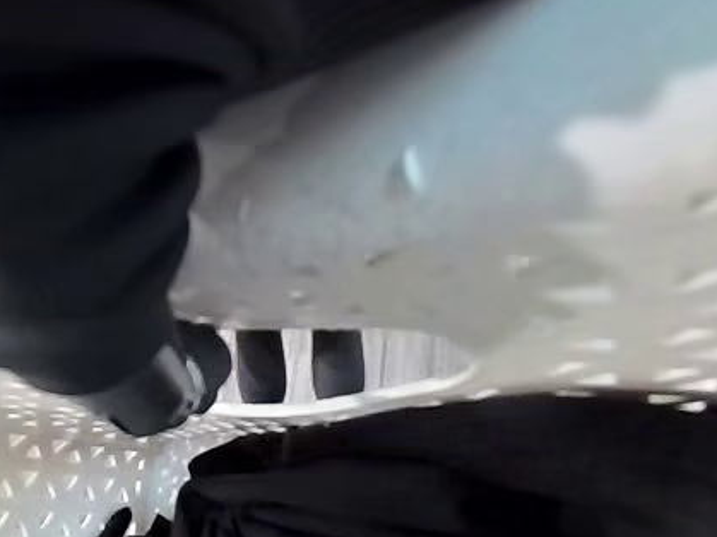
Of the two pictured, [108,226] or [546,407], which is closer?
[108,226]

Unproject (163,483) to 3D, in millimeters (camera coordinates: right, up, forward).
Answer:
(-95, -106, 239)

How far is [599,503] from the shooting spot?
15.1 centimetres

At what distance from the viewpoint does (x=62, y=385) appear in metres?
0.075

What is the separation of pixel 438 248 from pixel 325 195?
1.9cm

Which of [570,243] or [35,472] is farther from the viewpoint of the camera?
[35,472]

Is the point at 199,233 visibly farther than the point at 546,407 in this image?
No

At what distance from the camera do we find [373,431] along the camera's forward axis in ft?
0.575

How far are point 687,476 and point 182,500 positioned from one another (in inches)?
6.78

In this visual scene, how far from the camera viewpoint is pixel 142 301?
7.1 cm

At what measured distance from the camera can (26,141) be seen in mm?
43

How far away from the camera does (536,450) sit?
0.520ft

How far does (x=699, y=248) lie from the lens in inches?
3.05

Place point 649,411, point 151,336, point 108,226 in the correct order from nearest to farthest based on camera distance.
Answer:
point 108,226
point 151,336
point 649,411

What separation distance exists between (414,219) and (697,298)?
0.051 meters

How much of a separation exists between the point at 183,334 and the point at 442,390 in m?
0.075

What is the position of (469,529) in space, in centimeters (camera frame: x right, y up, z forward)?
(3.4, -8.1, 16.0)

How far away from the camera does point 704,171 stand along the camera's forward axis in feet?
0.212

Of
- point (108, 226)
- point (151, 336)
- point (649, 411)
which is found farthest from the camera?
point (649, 411)

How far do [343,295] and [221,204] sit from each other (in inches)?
1.22

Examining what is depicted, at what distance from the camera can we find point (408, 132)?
67 mm

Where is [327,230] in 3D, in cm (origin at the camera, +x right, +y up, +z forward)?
(-0.5, 0.6, 8.1)

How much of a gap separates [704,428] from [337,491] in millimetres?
110
